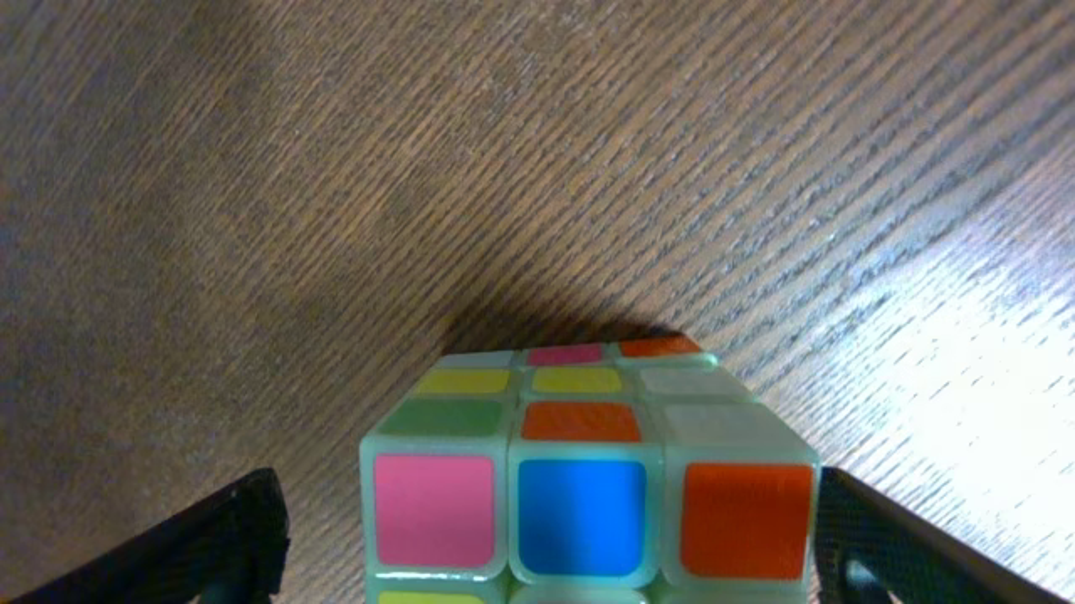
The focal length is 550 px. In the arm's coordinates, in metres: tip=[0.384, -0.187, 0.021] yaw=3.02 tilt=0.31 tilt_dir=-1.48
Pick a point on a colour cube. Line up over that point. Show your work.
Colour cube: pixel (583, 468)
Going straight down, the gripper lands at: (531, 499)
Error right in the picture ~ 0.008 m
Error up in the picture ~ 0.018 m
Picture right, in the arm's axes = (cos(yaw), sin(yaw)) = (cos(3.02), sin(3.02)) = (-0.993, 0.121)
Picture up, in the arm's axes = (-sin(yaw), cos(yaw)) = (-0.121, -0.993)
Move = error right * picture right + error up * picture up = 0.008 * (-0.993, 0.121) + 0.018 * (-0.121, -0.993) = (-0.010, -0.017) m
Target = tip + move = (0.384, -0.187) + (-0.010, -0.017) = (0.374, -0.204) m
Length of the move = sqrt((-0.010)**2 + (-0.017)**2) = 0.01972 m
Lined up before the move (within 0.02 m)? 0.01972 < 0.02, so yes
